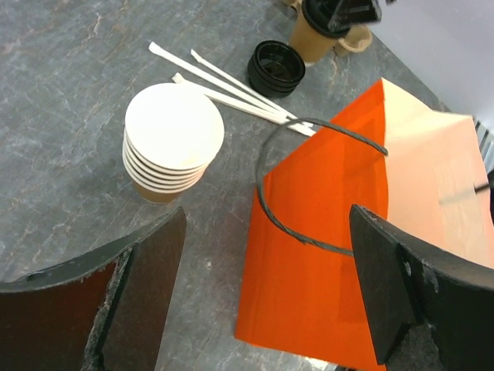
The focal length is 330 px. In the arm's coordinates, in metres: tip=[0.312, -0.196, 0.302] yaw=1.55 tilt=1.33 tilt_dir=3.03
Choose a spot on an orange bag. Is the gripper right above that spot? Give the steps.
Orange bag: at (301, 302)
Where the gripper would land: (186, 282)
Offset right in the image ≈ 0.079 m
Offset up in the image ≈ -0.029 m
Image right, in the arm's axes = (cos(yaw), sin(yaw)) = (cos(1.55), sin(1.55)) = (0.021, 1.000)
Image up, in the arm's axes = (-sin(yaw), cos(yaw)) = (-1.000, 0.021)
Move = offset right · image right + offset up · image up = 0.079 · (0.021, 1.000) + (-0.029) · (-1.000, 0.021) = (0.031, 0.078) m
Target = tip + move = (0.312, -0.196) + (0.031, 0.078) = (0.343, -0.118) m
Length of the move = √(0.031² + 0.078²) = 0.084 m
Lined up (within 0.02 m)? 0.084 ≥ 0.02, so no
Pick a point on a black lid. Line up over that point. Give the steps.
Black lid: at (319, 3)
Where the gripper would land: (186, 282)
Offset right in the image ≈ 0.139 m
Offset up in the image ≈ 0.394 m
Image right, in the arm's axes = (cos(yaw), sin(yaw)) = (cos(1.55), sin(1.55)) = (0.021, 1.000)
Image up, in the arm's axes = (-sin(yaw), cos(yaw)) = (-1.000, 0.021)
Move = offset right · image right + offset up · image up = 0.139 · (0.021, 1.000) + 0.394 · (-1.000, 0.021) = (-0.391, 0.147) m
Target = tip + move = (0.312, -0.196) + (-0.391, 0.147) = (-0.079, -0.049) m
Length of the move = √((-0.391)² + 0.147²) = 0.418 m
Lined up already (within 0.02 m)? 0.418 ≥ 0.02, so no
